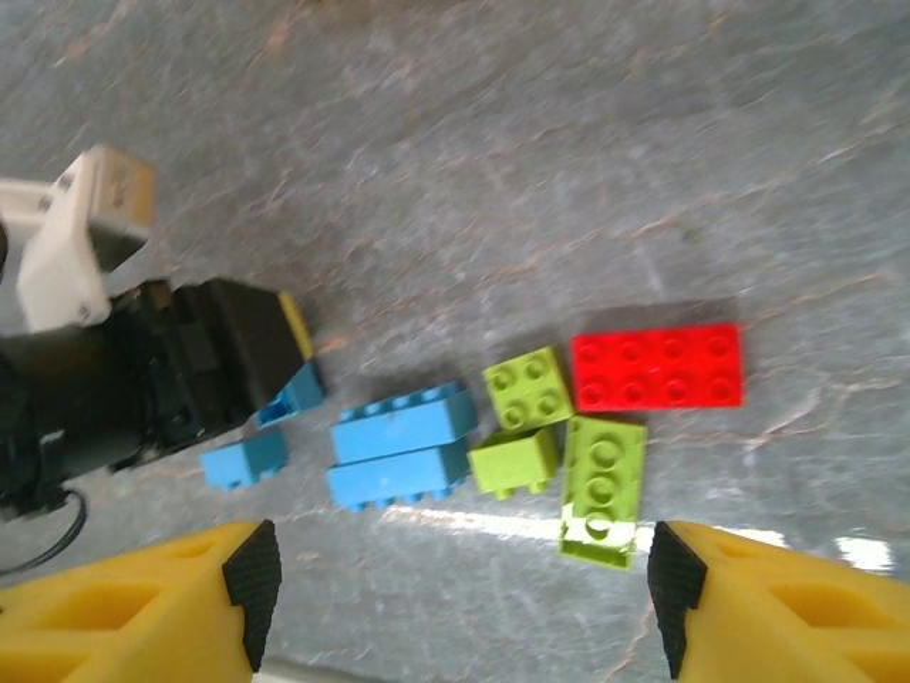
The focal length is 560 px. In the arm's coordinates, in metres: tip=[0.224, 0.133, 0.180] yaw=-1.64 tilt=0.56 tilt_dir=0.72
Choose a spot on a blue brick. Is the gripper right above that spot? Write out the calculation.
Blue brick: at (437, 416)
Where the gripper would land: (608, 400)
Error right in the image ≈ -0.072 m
Error up in the image ≈ -0.010 m
Image right, in the arm's axes = (cos(yaw), sin(yaw)) = (cos(-1.64), sin(-1.64)) = (-0.069, -0.998)
Image up, in the arm's axes = (-sin(yaw), cos(yaw)) = (0.998, -0.069)
Move = error right * image right + error up * image up = -0.072 * (-0.069, -0.998) + (-0.010) * (0.998, -0.069) = (-0.005, 0.073) m
New position = tip + move = (0.224, 0.133) + (-0.005, 0.073) = (0.219, 0.206) m
Distance to move = sqrt((-0.005)^2 + 0.073^2) = 0.073 m
Lined up (within 0.02 m)? 0.073 >= 0.02, so no
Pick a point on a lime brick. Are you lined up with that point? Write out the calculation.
Lime brick: at (605, 451)
Where the gripper would land: (608, 400)
Error right in the image ≈ -0.003 m
Error up in the image ≈ -0.025 m
Image right, in the arm's axes = (cos(yaw), sin(yaw)) = (cos(-1.64), sin(-1.64)) = (-0.069, -0.998)
Image up, in the arm's axes = (-sin(yaw), cos(yaw)) = (0.998, -0.069)
Move = error right * image right + error up * image up = -0.003 * (-0.069, -0.998) + (-0.025) * (0.998, -0.069) = (-0.025, 0.005) m
New position = tip + move = (0.224, 0.133) + (-0.025, 0.005) = (0.199, 0.138) m
Distance to move = sqrt((-0.025)^2 + 0.005^2) = 0.025 m
Lined up (within 0.02 m)? 0.025 >= 0.02, so no
